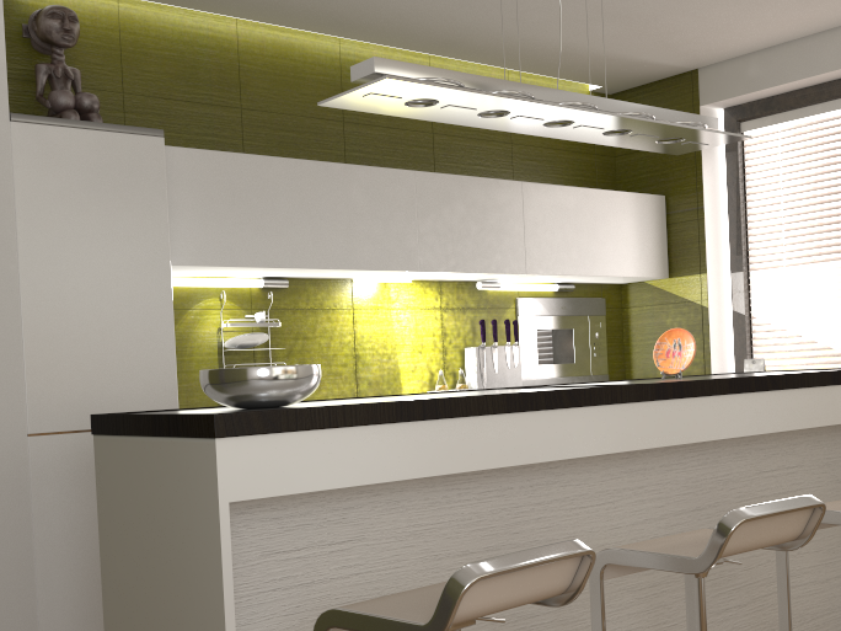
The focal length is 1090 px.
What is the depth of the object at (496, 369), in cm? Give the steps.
Edges: (464, 367), (520, 367)
Real size ≈ 27.1 cm
Size in pixels = 520 - 464 = 56 px
Distance = focal length · real size / size in pixels = 1090 · 27.1 / 56 = 527.5 cm
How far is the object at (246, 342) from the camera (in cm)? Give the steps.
Edges: (223, 345), (269, 338)
Real size ≈ 18.8 cm
Size in pixels = √((269 - 223)² + (345 - 338)²) = 47 px
Distance = focal length · real size / size in pixels = 1090 · 18.8 / 47 = 436.0 cm
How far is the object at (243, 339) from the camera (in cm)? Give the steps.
Edges: (224, 344), (269, 337)
Real size ≈ 18.5 cm
Size in pixels = √((269 - 224)² + (344 - 337)²) = 46 px
Distance = focal length · real size / size in pixels = 1090 · 18.5 / 46 = 438.4 cm
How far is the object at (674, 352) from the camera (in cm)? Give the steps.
Edges: (677, 327), (677, 376)
Real size ≈ 18.7 cm
Size in pixels = 376 - 327 = 49 px
Distance = focal length · real size / size in pixels = 1090 · 18.7 / 49 = 416.0 cm
